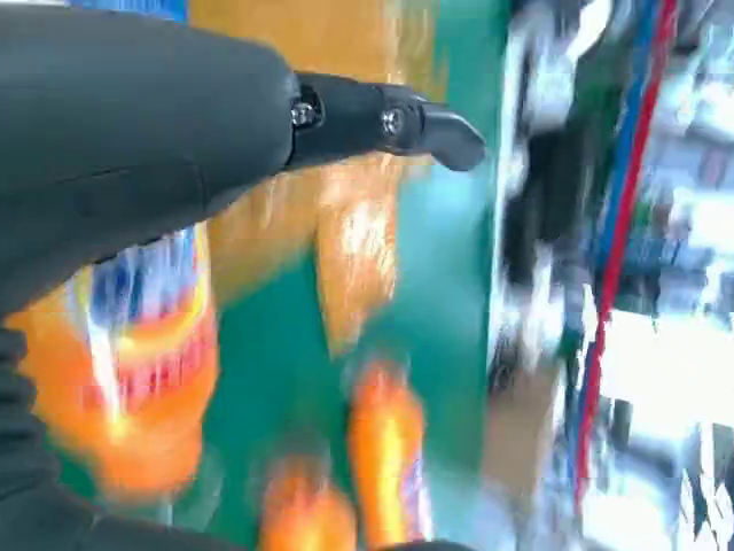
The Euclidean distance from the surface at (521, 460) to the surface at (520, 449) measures 0.021 meters.
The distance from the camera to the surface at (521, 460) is 0.893 meters.
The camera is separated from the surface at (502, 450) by 0.897 meters.
